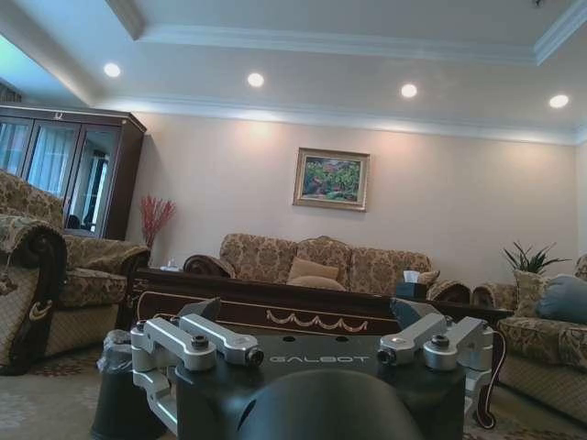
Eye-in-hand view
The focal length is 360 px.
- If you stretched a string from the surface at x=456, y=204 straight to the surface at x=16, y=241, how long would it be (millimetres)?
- That's roughly 3796 millimetres.
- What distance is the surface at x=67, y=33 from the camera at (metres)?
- It's about 3.295 metres away.
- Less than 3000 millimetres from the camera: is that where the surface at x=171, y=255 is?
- no
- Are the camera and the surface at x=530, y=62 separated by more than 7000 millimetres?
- no
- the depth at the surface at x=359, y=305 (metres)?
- I'd estimate 1.630 metres.
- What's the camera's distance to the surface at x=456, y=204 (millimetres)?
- It's 3864 millimetres away.
